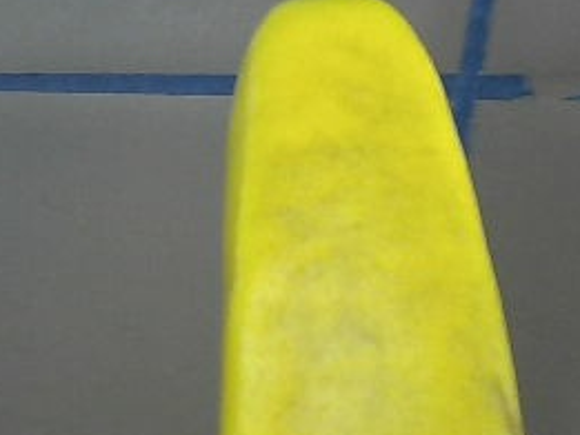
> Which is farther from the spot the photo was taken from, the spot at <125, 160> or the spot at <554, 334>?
The spot at <125, 160>
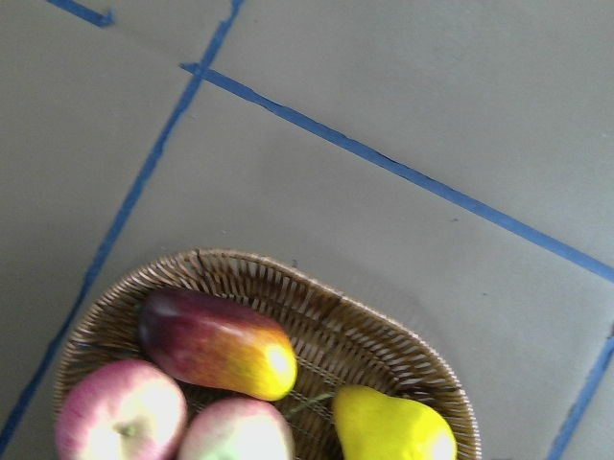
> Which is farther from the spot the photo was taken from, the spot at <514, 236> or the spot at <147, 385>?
The spot at <514, 236>
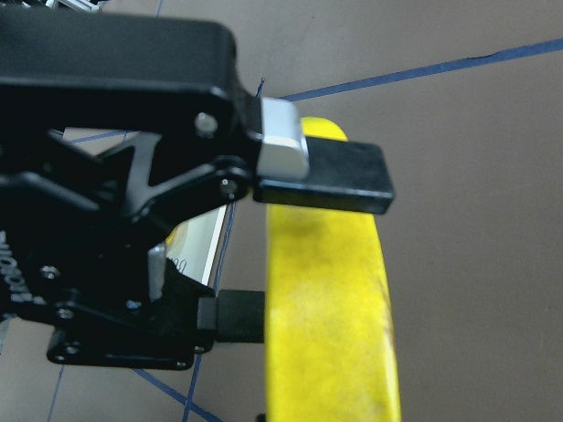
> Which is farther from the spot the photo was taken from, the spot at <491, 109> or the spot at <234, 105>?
The spot at <491, 109>
